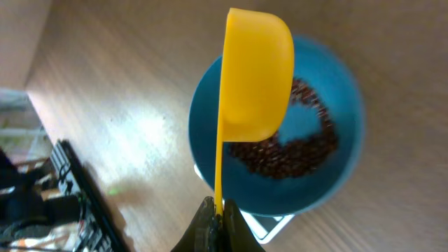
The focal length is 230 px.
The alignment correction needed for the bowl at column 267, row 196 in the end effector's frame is 0.046 m right and 0.093 m down.
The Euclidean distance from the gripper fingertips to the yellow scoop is 0.065 m.
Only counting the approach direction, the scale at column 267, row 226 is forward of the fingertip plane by 0.138 m.
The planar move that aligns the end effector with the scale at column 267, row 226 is 0.057 m right and 0.166 m down.
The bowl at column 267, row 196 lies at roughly 0.234 m from the camera.
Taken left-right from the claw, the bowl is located 0.046 m right.
